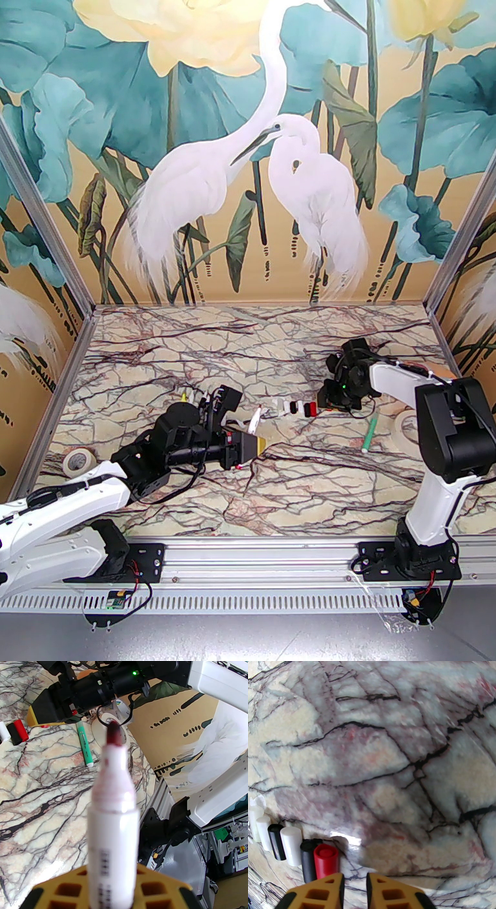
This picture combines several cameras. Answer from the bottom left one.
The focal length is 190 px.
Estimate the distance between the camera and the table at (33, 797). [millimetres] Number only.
253

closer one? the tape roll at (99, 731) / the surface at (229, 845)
tape roll at (99, 731)

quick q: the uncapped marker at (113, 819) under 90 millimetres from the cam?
yes

